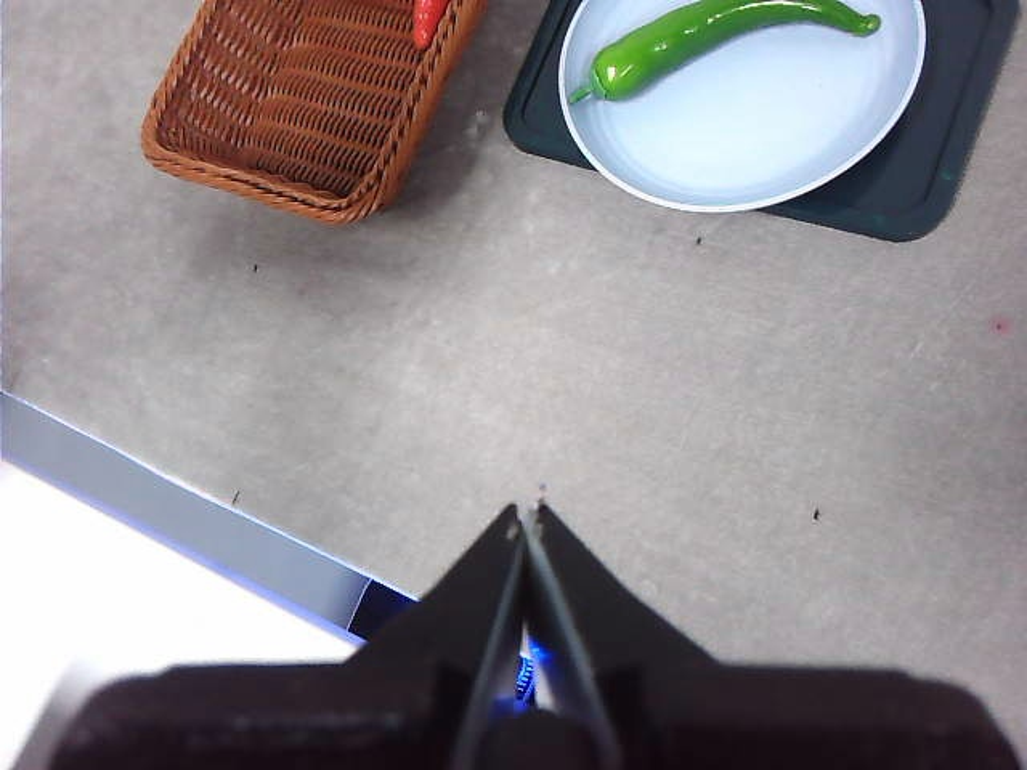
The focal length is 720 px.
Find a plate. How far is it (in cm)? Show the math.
Location: (767, 116)
Opposite edges: (562, 105), (905, 105)
Size in the image = 905 - 562 = 343 px
True size ≈ 18.5 cm
Depth = focal length * true size / size in the image = 720 * 18.5 / 343 = 38.8 cm
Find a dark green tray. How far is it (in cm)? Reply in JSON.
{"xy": [896, 193], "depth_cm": 39.4}
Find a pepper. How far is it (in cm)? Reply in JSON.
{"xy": [650, 52], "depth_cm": 42.1}
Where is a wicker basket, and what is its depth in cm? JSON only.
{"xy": [294, 105], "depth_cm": 51.4}
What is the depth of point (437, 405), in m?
0.447
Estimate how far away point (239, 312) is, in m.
0.504
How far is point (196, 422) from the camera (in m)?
0.494
